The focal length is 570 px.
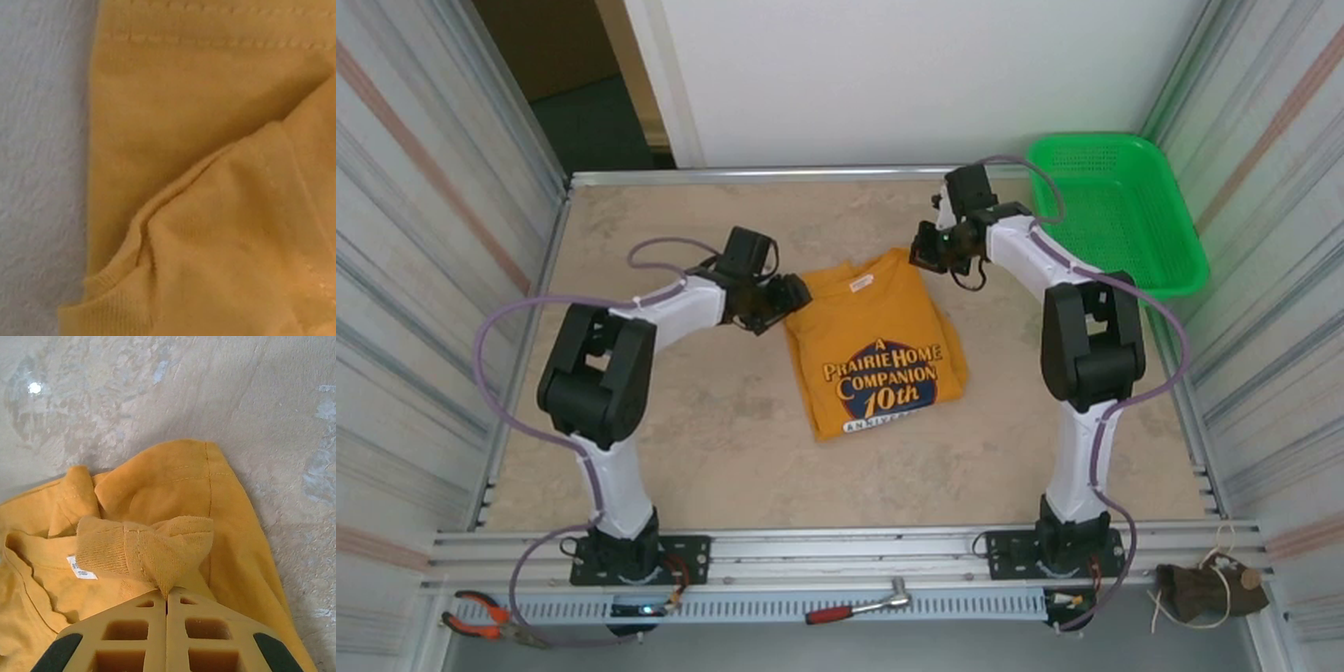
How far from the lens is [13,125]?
0.347ft

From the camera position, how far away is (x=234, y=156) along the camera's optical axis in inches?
4.21

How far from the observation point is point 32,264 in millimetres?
108

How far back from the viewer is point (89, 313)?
3.84 inches

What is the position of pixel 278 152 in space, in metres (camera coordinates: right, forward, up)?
(0.022, 0.108, 0.003)

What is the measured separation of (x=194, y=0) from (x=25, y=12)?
0.097ft

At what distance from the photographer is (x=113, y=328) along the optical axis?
3.85 inches

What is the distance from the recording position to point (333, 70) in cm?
11.4

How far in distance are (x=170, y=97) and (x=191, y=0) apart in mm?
18

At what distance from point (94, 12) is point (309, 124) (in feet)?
0.149

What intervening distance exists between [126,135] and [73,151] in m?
0.011

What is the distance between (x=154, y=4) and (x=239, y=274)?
2.03 inches

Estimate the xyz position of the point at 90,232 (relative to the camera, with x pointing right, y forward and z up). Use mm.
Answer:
(-14, 108, -12)

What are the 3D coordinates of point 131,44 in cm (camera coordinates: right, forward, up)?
(-0.6, 10.5, 2.2)

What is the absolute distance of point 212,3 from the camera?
0.347ft

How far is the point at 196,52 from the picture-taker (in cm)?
10.7

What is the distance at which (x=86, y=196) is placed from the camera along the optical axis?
11.1cm

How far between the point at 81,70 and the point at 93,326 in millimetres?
46
